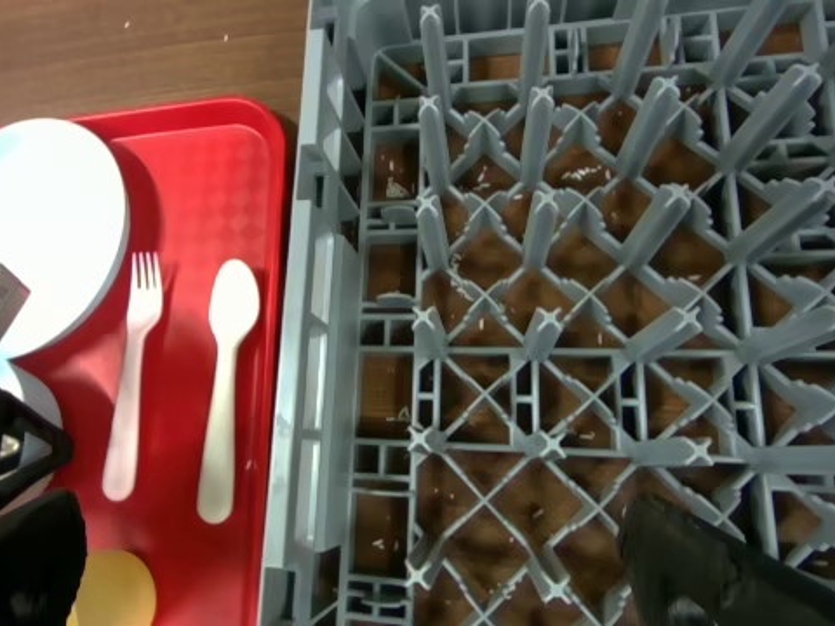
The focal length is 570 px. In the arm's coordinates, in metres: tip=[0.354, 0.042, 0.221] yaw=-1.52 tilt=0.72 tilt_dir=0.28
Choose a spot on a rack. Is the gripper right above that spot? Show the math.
Rack: at (324, 348)
Spot straight below the gripper: (435, 484)
Gap right in the image ≈ -0.047 m
Gap up in the image ≈ 0.063 m
Image right, in the arm's axes = (cos(yaw), sin(yaw)) = (cos(-1.52), sin(-1.52)) = (0.051, -0.999)
Image up, in the arm's axes = (-sin(yaw), cos(yaw)) = (0.999, 0.051)
Move = gap right × image right + gap up × image up = -0.047 × (0.051, -0.999) + 0.063 × (0.999, 0.051) = (0.061, 0.050) m
New position = tip + move = (0.354, 0.042) + (0.061, 0.050) = (0.415, 0.092) m
Distance to move = √(0.061² + 0.050²) = 0.079 m
Lined up (within 0.02 m)? 0.079 ≥ 0.02, so no
